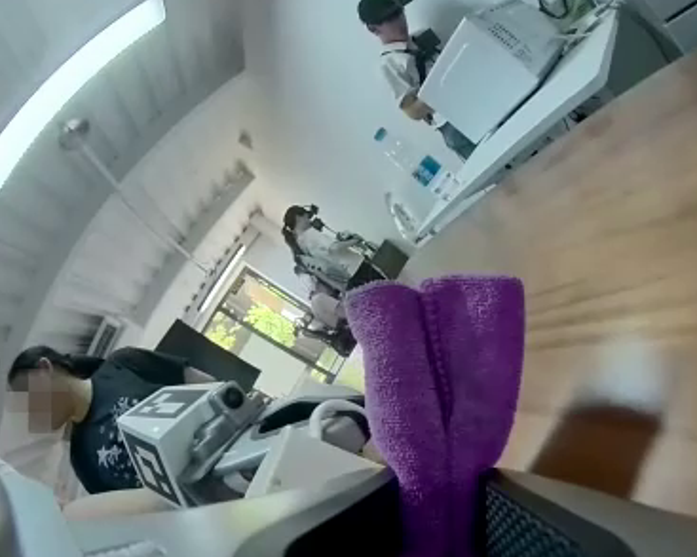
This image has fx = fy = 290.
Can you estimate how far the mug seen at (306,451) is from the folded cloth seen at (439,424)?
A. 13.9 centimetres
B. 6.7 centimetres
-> B
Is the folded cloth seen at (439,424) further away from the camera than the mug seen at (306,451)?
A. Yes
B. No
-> B
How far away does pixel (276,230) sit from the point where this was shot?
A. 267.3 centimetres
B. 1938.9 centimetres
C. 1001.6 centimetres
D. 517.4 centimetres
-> D
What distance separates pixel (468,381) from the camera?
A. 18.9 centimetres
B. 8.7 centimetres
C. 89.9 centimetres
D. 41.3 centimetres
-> B
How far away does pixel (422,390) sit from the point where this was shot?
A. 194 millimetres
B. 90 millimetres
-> B
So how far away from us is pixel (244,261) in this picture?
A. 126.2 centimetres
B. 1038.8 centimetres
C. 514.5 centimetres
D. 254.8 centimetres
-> C
